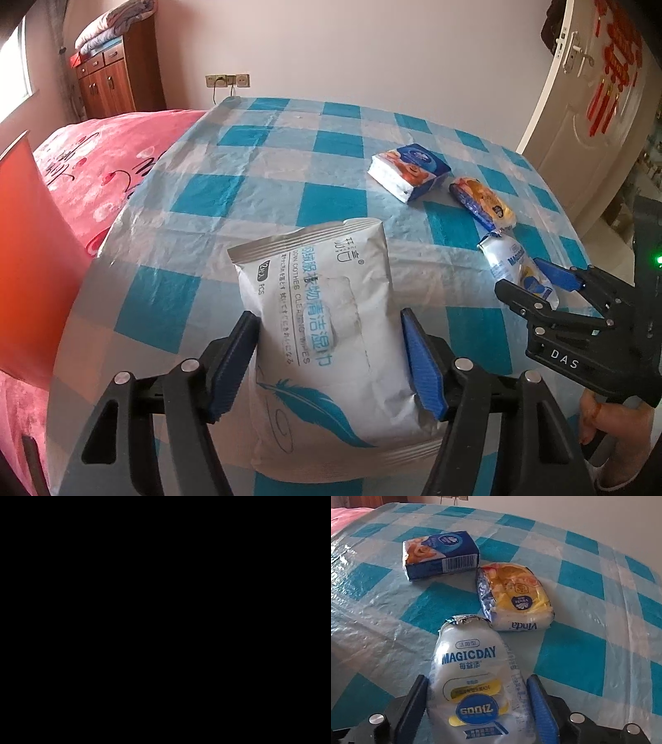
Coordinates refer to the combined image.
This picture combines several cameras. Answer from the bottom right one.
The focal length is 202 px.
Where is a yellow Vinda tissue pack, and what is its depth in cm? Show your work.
Pixel: (514, 601)
Edge pixels: (479, 598), (546, 595)
Size in pixels = √((546 - 479)² + (598 - 595)²) = 67 px
Physical size ≈ 5.6 cm
Distance from the camera = focal length × physical size / size in pixels = 202 × 5.6 / 67 = 16.9 cm
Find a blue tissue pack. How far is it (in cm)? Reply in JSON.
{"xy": [440, 554], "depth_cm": 17.9}
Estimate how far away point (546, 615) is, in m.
0.15
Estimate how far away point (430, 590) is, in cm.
18.2
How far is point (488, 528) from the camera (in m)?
0.28
